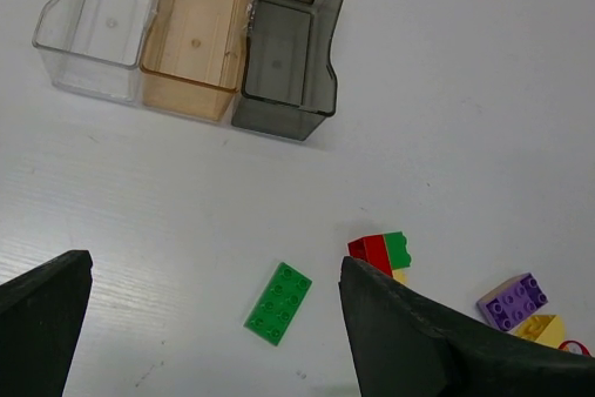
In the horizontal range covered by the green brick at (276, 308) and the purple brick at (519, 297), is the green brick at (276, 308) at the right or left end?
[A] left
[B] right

[A] left

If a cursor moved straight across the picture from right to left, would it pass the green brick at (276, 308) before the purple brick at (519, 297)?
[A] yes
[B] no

[B] no

